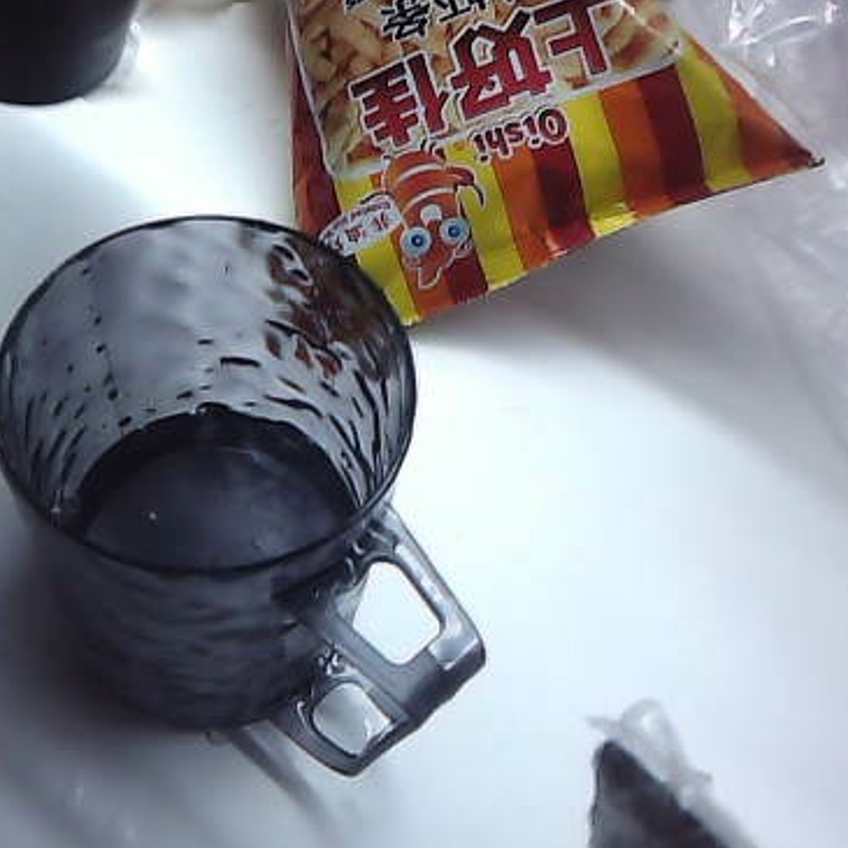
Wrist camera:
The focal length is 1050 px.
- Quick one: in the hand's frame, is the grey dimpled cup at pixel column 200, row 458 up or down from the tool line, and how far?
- For the arm to point straight at the grey dimpled cup at pixel column 200, row 458, its up/down shift in the tool frame is 9.0 cm down.
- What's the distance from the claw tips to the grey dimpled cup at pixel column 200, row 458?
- About 18.2 cm from the grey dimpled cup at pixel column 200, row 458.
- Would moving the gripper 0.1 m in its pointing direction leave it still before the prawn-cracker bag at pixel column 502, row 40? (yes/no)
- yes
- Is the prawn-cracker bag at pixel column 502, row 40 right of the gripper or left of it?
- I'd say right.
